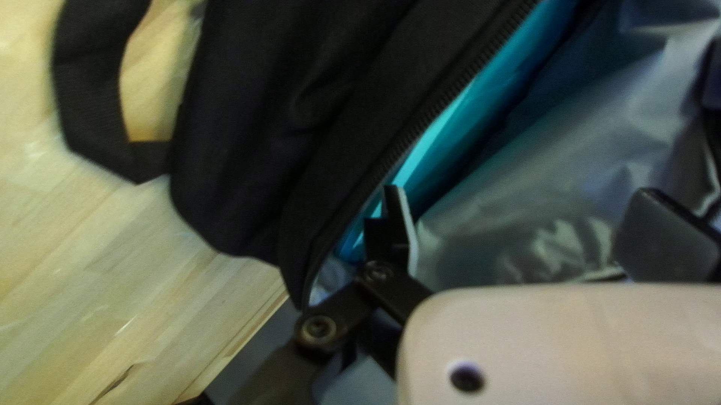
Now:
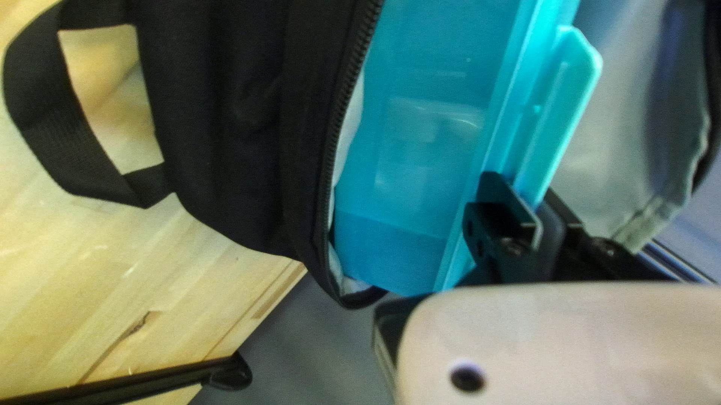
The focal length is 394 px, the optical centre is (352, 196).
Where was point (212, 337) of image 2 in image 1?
[185, 380]
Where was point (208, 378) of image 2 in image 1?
out of view
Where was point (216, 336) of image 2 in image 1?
[189, 379]
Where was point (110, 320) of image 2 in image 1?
[95, 378]
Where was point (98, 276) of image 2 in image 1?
[93, 336]
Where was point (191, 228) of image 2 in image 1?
[188, 279]
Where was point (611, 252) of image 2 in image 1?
on the gripper
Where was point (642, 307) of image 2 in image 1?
on the gripper
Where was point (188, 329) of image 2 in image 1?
[165, 376]
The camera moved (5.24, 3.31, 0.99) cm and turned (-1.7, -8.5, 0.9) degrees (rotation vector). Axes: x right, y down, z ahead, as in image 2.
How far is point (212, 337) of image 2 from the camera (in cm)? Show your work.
In image 1: (185, 380)
Lens distortion: small
With the camera's turn undone = (185, 380) rotated by (1.7, 8.5, -0.9) degrees = (255, 359)
Disparity in x = 255 − 212 = 43 px
Pixels from centre = 255 − 352 = -97 px
Depth = (focal length × move right − pixels from centre × move ahead) ÷ disparity = (394 × 5.24 − (-97) × 0.99) ÷ 43 = (2064.56 − (-96.03)) ÷ 43 = 2160.59 ÷ 43 = 50.2 cm
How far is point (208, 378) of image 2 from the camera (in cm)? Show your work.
In image 1: out of view, so can't triangulate
Depth by eye ≈ 52.5 cm
